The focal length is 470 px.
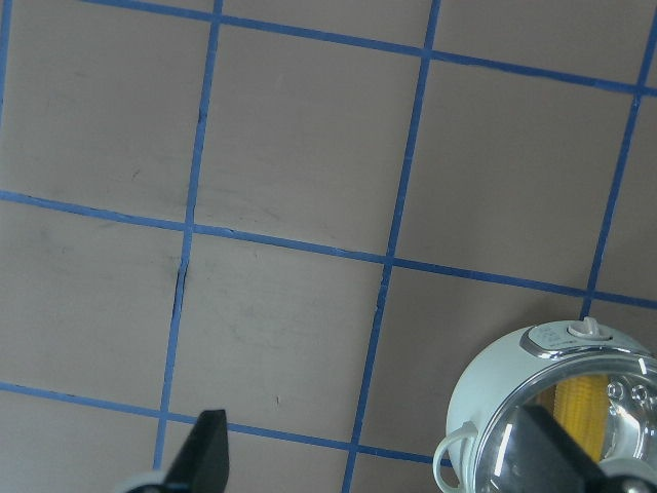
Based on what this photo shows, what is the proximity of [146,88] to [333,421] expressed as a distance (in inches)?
17.79

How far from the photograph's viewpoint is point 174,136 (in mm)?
548

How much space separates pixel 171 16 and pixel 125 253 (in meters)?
0.28

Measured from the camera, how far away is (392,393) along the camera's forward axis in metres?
0.58

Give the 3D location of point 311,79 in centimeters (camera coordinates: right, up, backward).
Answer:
(-2.4, 18.8, -53.7)

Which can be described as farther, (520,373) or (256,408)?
(256,408)

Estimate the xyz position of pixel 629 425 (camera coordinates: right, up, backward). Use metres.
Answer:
(0.332, -0.202, -0.529)

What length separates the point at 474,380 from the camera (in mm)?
515

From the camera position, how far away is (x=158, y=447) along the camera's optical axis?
594mm

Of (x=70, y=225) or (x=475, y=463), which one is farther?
(x=70, y=225)

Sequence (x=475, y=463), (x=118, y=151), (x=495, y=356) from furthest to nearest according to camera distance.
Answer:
(x=118, y=151) > (x=495, y=356) > (x=475, y=463)

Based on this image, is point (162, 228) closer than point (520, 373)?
No

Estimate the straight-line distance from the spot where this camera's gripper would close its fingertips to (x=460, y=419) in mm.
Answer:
392

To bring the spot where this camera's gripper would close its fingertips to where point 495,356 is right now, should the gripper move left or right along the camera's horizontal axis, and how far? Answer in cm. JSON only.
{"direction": "right", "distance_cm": 16.3}

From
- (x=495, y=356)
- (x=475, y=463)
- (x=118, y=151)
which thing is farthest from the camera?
(x=118, y=151)

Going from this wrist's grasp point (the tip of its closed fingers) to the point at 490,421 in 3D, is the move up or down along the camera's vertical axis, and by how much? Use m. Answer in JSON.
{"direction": "down", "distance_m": 0.109}

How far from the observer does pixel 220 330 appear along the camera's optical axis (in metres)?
0.57

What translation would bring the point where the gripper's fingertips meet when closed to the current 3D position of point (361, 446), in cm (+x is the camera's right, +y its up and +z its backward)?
(2.4, -19.0, -42.8)

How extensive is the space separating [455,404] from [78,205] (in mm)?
493

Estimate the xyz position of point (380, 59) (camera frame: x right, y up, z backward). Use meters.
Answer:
(0.053, 0.209, -0.533)

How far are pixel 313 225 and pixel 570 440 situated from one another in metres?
0.45

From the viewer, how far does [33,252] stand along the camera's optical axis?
567 millimetres

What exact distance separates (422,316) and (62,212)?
1.460ft

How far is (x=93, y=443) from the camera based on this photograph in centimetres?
59.5

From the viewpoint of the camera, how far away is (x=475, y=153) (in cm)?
54.3

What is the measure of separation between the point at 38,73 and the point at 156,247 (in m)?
0.24

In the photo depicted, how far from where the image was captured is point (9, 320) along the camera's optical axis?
0.58 m
